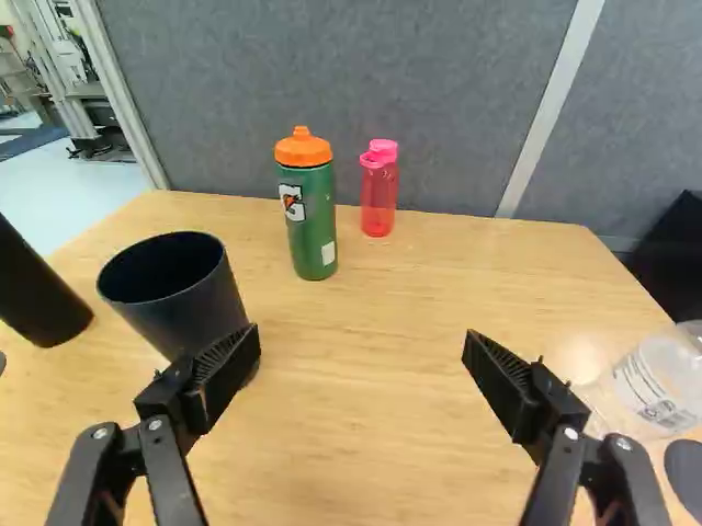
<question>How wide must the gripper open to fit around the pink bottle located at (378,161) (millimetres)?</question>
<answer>66 millimetres or so.</answer>
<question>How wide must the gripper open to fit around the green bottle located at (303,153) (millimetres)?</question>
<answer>69 millimetres or so.</answer>
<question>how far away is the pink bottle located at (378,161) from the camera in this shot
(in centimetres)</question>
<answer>Around 43.9 centimetres.</answer>
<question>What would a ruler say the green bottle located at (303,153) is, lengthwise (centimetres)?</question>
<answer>It comes to about 22.2 centimetres.</answer>
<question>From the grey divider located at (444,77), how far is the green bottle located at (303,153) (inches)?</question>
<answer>About 14.0 inches.</answer>
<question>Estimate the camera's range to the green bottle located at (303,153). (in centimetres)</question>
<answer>Roughly 30.7 centimetres.</answer>
